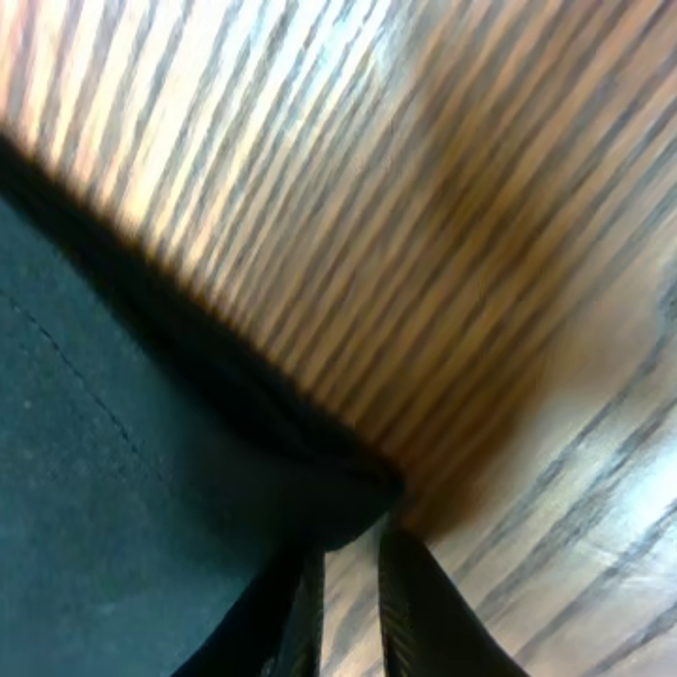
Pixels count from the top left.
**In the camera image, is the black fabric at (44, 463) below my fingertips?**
no

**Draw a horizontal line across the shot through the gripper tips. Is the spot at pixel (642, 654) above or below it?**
below

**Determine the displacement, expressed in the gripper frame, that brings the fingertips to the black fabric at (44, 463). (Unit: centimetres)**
left 5.2 centimetres, then up 0.9 centimetres, then forward 1.3 centimetres

